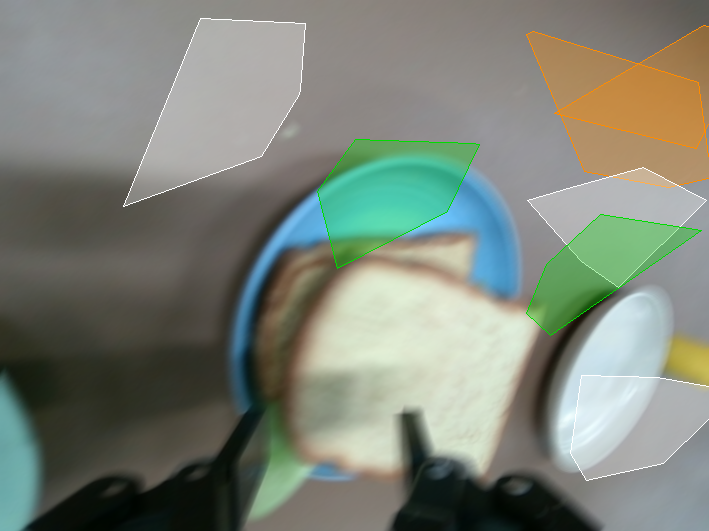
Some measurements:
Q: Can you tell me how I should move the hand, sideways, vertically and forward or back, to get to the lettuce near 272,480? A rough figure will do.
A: left by 3 cm, down by 4 cm, forward by 4 cm
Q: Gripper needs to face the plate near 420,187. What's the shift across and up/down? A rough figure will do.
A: right by 5 cm, up by 10 cm
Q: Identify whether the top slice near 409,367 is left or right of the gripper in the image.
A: right
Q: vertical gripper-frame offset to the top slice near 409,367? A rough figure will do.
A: up by 1 cm
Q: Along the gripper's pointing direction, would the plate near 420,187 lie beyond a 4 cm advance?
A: yes
